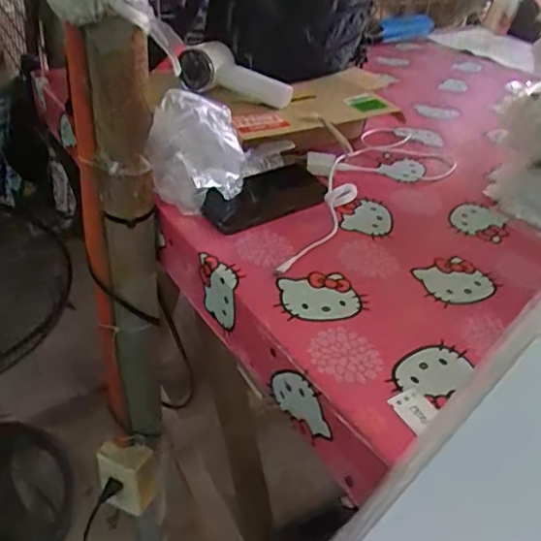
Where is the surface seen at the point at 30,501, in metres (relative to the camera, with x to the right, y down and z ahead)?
(-0.539, 0.519, 1.267)

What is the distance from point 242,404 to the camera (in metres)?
1.18

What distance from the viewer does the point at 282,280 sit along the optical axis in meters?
0.58

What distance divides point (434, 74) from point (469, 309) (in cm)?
85.4

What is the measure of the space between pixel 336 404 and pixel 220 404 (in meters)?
0.74

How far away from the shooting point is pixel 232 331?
0.59 meters

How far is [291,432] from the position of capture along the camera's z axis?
1.38m

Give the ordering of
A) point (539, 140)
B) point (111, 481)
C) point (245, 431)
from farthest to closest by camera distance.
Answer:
point (245, 431) > point (111, 481) > point (539, 140)

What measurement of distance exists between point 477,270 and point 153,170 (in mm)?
375

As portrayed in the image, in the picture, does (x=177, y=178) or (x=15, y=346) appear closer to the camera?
(x=177, y=178)

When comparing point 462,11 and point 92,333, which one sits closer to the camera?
point 92,333

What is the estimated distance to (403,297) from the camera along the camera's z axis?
57.1cm

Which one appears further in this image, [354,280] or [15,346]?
[15,346]

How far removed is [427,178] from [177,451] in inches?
29.75

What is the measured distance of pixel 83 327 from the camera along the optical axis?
1.32 m

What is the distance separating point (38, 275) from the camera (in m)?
1.27

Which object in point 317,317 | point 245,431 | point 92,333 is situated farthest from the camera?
point 92,333

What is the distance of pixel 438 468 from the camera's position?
358 millimetres

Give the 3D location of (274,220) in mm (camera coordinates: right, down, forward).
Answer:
(5, -59, 661)

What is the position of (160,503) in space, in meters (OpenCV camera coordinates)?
(-0.206, 0.436, 1.055)

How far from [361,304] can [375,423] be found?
0.14m

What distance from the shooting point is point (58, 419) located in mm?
1515

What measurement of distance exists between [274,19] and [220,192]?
1.013 feet
